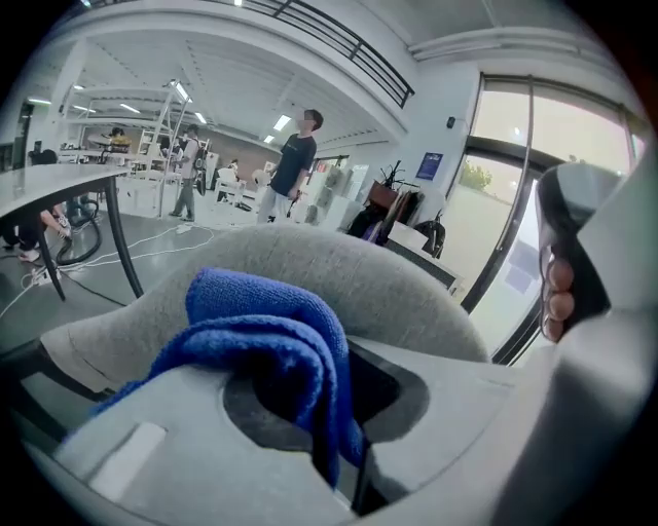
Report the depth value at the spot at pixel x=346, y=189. About 2.77m from the camera.
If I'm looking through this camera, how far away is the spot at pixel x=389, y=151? About 2.41m from the camera.
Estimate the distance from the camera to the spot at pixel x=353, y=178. About 2.66m from the camera.
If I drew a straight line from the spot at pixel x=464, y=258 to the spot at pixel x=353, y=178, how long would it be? I get 2.24m.
